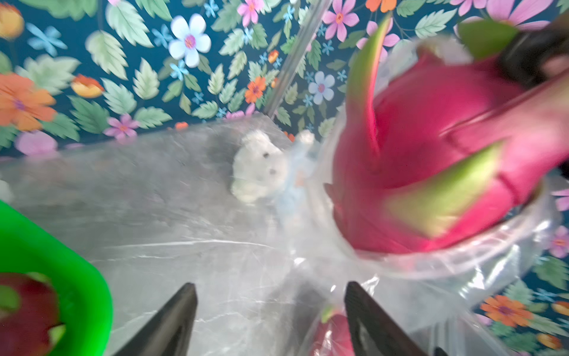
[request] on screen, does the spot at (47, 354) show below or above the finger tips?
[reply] In the shot, the spot at (47, 354) is below the finger tips.
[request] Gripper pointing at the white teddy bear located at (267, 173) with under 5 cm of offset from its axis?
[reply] no
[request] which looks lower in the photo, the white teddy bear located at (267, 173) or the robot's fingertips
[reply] The robot's fingertips are lower in the photo.
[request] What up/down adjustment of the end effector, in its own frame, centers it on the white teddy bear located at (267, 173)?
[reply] Shift 8.5 cm down.
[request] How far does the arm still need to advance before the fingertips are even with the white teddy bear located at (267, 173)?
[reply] It's 30.2 cm.
